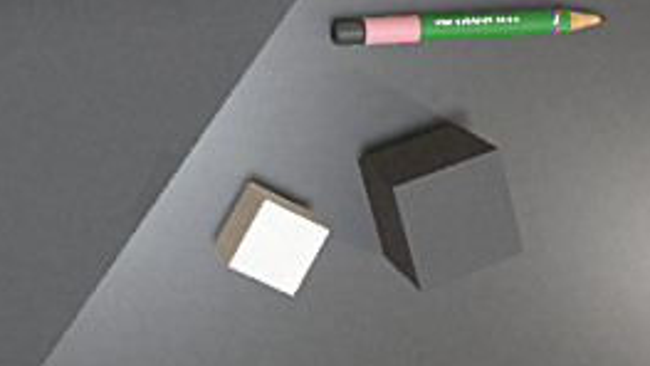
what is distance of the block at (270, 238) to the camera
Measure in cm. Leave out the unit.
37.3
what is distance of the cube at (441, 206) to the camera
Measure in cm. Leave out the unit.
37.2
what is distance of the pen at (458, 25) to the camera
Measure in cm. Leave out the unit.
38.8
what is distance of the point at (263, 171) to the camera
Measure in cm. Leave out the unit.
39.2
